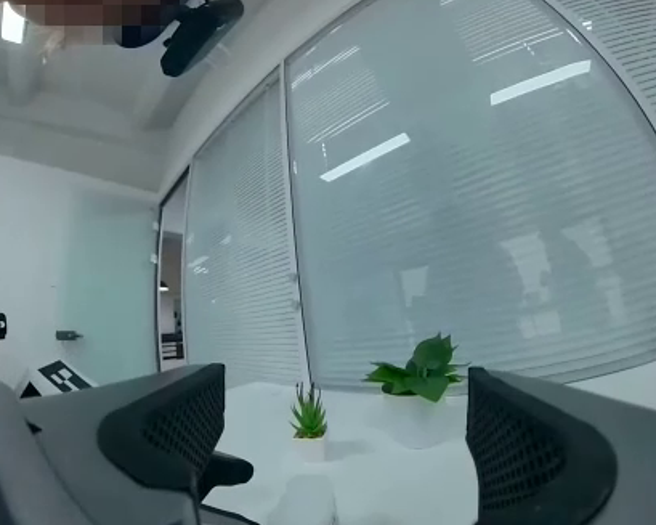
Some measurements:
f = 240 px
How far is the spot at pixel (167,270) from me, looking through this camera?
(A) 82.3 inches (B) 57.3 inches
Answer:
A
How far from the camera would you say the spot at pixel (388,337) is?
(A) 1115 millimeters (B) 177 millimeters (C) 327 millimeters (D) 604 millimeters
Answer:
D
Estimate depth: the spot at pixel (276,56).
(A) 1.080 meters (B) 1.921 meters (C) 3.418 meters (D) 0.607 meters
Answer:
A
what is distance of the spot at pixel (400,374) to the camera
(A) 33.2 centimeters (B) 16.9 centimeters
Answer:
A
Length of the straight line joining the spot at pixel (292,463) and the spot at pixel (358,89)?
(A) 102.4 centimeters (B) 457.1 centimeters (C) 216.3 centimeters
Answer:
A
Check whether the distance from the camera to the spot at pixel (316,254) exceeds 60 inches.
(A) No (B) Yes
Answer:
A
